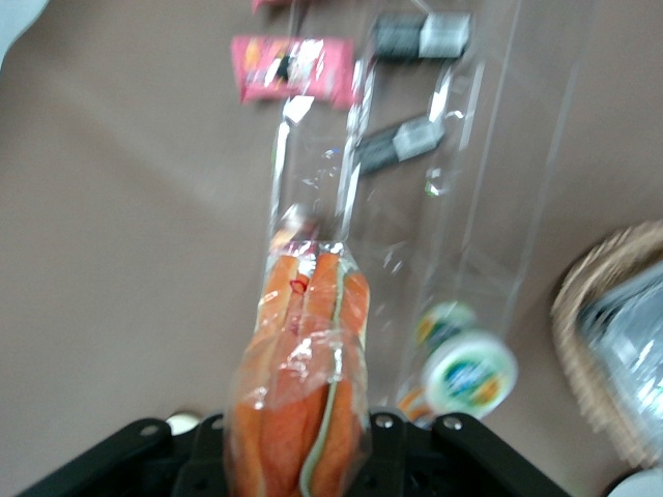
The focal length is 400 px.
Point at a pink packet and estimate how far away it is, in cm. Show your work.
Pixel: (275, 67)
Opposite edges: (235, 70), (353, 73)
Size in pixels = √((353 - 235)² + (73 - 70)²) = 118 px
True size ≈ 11.6 cm
Depth = focal length × true size / size in pixels = 400 × 11.6 / 118 = 39.3 cm
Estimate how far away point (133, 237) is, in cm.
49.9
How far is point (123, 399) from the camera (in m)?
0.557
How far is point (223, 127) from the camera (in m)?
0.462
